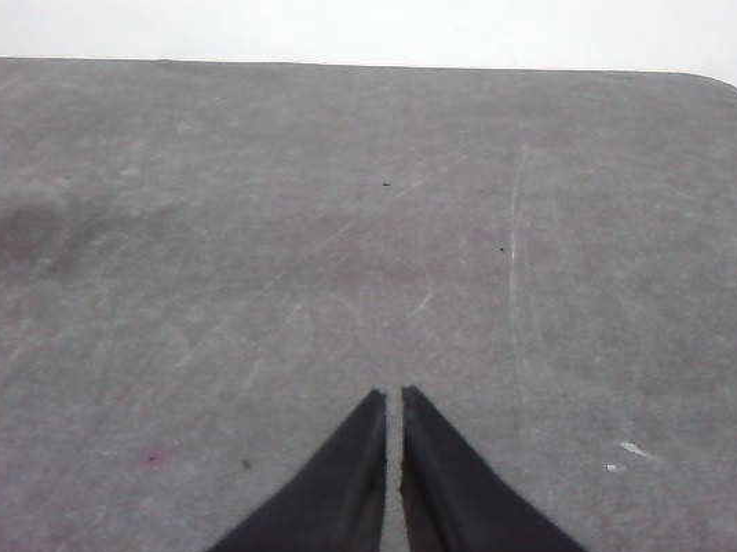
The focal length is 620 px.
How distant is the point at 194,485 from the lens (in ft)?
0.793

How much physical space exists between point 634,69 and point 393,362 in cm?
54.6

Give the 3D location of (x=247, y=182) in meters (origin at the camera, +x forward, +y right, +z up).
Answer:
(0.450, -0.087, 0.067)

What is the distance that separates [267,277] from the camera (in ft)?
1.155

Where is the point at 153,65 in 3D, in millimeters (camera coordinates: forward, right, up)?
(671, -228, 224)

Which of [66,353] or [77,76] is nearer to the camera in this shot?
[66,353]

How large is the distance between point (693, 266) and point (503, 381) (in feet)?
0.537

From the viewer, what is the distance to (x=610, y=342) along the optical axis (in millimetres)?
310

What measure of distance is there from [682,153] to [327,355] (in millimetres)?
371

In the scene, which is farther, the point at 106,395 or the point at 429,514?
the point at 106,395

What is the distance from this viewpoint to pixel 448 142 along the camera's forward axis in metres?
0.514

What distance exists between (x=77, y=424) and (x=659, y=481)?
23.5 centimetres

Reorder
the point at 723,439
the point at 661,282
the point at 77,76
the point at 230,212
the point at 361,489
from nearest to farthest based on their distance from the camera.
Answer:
the point at 361,489 → the point at 723,439 → the point at 661,282 → the point at 230,212 → the point at 77,76

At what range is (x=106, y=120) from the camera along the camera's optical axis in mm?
539

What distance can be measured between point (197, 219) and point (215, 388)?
0.155 metres

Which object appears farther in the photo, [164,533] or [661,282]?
[661,282]

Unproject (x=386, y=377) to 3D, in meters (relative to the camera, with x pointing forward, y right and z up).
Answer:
(0.289, 0.008, -0.047)

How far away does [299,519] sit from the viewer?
0.079 m

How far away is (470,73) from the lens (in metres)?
0.672

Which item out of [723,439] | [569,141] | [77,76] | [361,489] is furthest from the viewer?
[77,76]

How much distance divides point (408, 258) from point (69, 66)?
48.9 cm

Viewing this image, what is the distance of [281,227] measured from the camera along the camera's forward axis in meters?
0.397

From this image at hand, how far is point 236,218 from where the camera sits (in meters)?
0.406
